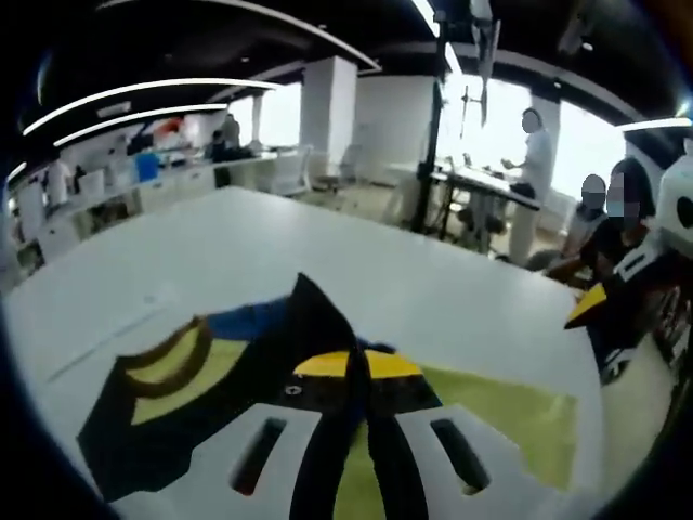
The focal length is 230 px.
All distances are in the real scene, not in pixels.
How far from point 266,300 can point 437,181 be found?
58.6cm

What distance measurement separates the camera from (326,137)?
364.6cm

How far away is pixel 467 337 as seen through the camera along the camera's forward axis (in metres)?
0.232

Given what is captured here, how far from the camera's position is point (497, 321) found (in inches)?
10.04

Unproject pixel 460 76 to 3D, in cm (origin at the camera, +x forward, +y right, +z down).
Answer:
(279.6, 184.9, -313.5)

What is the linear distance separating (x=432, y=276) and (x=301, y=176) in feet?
7.489

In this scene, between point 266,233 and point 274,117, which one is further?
point 274,117

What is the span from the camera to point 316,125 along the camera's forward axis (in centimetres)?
364.2

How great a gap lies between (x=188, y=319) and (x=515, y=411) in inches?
14.34

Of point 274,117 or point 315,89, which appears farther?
point 274,117

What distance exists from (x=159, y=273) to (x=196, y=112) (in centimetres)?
611.7

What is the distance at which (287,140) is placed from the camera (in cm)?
445.6

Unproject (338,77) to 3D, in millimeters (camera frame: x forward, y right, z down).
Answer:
(3170, -297, -3142)

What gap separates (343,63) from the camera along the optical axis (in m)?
3.090

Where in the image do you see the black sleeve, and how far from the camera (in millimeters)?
(309, 325), 130 millimeters

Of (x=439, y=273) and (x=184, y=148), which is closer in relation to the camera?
(x=439, y=273)

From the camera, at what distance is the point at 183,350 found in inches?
6.64

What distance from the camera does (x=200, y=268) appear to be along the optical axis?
0.311 m
